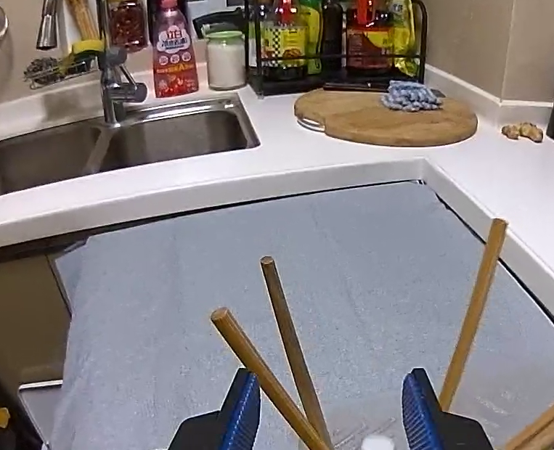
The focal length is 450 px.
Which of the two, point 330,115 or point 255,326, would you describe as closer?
point 255,326

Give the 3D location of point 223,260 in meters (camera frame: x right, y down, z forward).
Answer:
(-0.063, 0.041, 0.529)

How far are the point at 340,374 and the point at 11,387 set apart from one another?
69.0 cm

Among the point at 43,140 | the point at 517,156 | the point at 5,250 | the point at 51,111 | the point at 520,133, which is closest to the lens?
the point at 5,250

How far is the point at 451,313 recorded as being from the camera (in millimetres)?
426

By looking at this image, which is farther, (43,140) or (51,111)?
(51,111)

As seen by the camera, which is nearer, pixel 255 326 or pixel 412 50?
pixel 255 326

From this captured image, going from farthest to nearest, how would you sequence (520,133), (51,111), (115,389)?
(51,111) > (520,133) > (115,389)

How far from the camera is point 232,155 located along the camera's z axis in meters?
0.685

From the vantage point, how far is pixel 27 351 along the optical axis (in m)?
0.684

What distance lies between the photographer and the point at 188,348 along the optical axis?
0.416 meters

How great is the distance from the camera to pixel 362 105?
2.694 ft

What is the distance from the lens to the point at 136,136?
936 millimetres

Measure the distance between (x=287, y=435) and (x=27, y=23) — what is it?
1.086m

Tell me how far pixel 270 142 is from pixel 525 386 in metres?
0.527

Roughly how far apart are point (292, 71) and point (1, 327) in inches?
30.80

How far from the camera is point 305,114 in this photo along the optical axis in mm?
796

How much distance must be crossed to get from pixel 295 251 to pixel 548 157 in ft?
1.589

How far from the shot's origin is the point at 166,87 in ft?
3.311

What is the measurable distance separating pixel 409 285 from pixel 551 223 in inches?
8.17

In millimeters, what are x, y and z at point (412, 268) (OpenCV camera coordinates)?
(154, 49, 493)

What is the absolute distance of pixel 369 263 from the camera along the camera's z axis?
50.8 cm

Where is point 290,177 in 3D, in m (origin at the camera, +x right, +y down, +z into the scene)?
(0.018, -0.067, 0.626)
